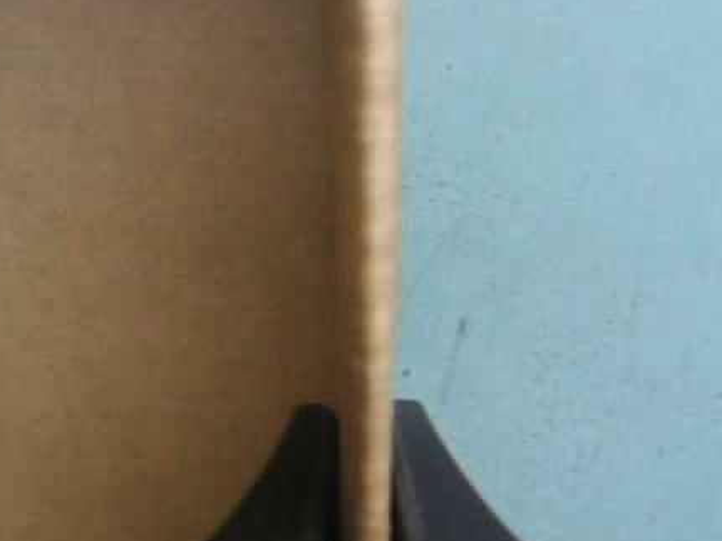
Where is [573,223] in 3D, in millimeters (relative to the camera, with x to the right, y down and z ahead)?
(112, -25, 439)

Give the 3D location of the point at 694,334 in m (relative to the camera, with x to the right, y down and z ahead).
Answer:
(0.171, 0.032, 0.432)

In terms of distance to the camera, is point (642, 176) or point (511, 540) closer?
point (511, 540)

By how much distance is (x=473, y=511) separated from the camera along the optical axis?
0.091 meters

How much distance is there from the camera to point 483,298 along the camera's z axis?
1.390 ft

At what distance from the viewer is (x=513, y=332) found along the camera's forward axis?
0.421 m

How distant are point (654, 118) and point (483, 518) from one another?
417mm

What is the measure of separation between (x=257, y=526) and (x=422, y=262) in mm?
344

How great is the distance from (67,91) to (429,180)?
0.300 meters

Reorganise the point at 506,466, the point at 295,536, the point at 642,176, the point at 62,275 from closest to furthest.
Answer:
1. the point at 295,536
2. the point at 62,275
3. the point at 506,466
4. the point at 642,176

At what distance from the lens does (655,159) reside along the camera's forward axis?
454 millimetres

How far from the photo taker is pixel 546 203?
441 mm

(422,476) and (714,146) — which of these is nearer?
(422,476)

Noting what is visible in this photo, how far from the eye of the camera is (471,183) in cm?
43.9

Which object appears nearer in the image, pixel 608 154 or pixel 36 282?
pixel 36 282

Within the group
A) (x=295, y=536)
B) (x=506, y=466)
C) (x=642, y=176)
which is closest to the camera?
(x=295, y=536)

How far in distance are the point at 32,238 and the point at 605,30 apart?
0.394 meters

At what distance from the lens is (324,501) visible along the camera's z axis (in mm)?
92

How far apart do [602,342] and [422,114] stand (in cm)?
15.2

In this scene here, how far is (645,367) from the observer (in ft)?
1.393

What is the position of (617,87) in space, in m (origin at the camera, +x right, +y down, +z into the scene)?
(0.143, -0.102, 0.463)

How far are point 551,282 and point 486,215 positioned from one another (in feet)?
0.158

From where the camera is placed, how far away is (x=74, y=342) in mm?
165
